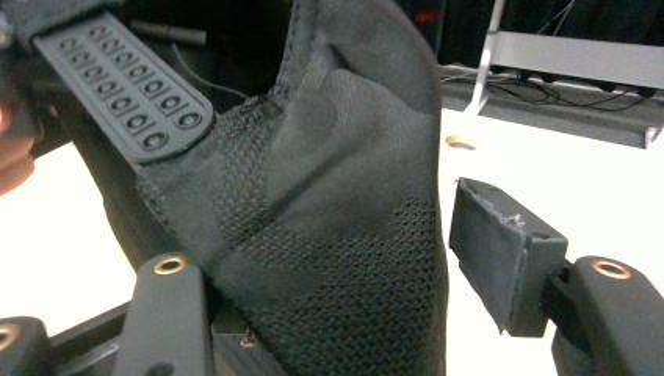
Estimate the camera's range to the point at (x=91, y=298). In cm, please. 32.1 cm
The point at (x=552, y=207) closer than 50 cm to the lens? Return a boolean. true
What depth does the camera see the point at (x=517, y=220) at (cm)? 7.8 cm
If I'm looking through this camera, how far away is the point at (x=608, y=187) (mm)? 402 mm
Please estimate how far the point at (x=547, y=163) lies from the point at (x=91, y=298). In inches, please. 21.4 in
